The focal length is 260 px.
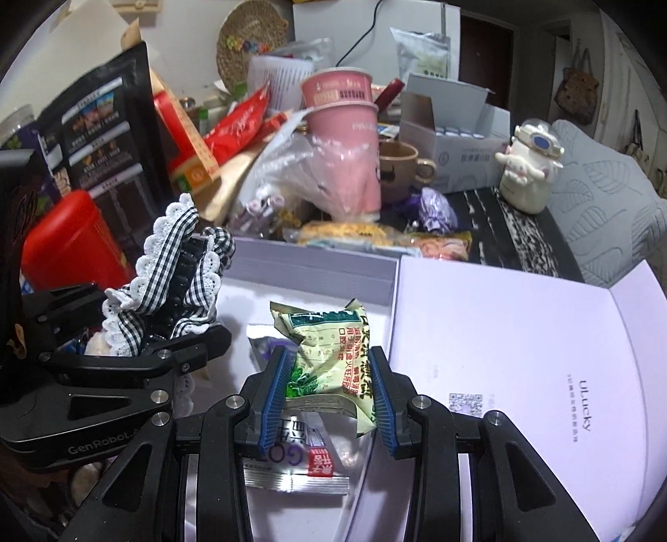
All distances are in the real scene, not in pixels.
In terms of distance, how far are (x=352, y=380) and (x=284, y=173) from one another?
0.506 feet

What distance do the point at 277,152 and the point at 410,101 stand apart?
0.800 feet

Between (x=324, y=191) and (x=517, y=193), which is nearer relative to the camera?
(x=324, y=191)

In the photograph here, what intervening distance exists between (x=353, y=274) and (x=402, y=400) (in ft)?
0.450

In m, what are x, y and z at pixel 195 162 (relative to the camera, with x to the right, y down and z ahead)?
(-0.127, -0.117, 0.202)

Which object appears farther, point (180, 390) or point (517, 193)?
point (517, 193)

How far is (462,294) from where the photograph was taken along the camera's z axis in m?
0.154

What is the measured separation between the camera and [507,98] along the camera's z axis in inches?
79.38

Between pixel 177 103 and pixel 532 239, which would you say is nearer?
pixel 177 103

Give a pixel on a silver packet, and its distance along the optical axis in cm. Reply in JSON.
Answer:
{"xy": [300, 467], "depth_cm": 11.0}

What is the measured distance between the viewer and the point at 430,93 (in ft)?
0.956

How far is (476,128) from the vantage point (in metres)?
0.383

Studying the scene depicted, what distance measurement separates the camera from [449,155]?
0.316 metres

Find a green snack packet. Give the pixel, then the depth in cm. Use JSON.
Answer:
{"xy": [329, 355], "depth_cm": 11.0}

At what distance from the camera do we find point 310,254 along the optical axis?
204 mm

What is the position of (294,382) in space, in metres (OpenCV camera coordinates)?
(-0.015, 0.043, 0.106)

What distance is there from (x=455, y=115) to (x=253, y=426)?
20.00 inches

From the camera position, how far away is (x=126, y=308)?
0.099 metres

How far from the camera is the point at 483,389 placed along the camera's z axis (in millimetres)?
109
